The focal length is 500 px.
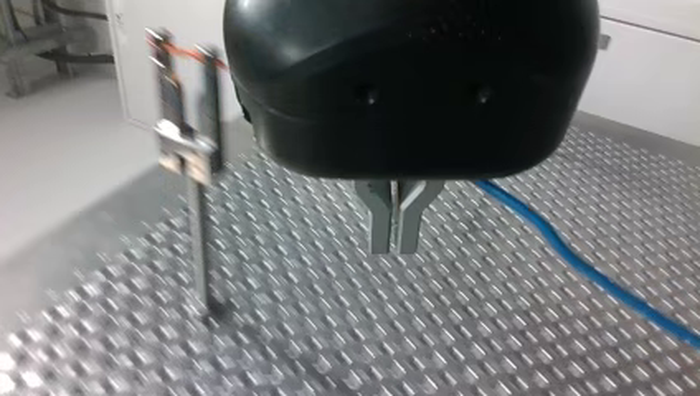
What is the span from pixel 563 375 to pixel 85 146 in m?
1.717

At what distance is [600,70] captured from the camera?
103.8 centimetres

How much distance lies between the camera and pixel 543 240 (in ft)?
1.402

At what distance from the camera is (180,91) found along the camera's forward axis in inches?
9.27

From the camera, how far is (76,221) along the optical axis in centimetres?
36.3

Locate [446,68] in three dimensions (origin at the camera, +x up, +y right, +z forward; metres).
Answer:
(0.022, 0.014, 0.077)

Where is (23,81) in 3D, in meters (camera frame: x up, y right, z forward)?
(0.466, -1.208, 1.839)

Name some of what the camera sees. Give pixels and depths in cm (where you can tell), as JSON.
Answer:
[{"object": "blue cable", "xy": [577, 264]}, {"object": "clip", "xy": [195, 155], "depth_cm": 23.9}]

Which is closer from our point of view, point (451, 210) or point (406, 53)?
point (406, 53)

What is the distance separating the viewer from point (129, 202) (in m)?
0.390

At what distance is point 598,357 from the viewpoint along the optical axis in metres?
0.332

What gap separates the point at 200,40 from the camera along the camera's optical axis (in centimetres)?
146.5

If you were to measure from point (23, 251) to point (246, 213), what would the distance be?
15.1 cm

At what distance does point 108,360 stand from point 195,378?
1.97 inches

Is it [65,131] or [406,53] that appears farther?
[65,131]

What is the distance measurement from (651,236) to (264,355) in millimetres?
364

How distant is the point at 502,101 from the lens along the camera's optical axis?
0.271ft

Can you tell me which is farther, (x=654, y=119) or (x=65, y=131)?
(x=65, y=131)
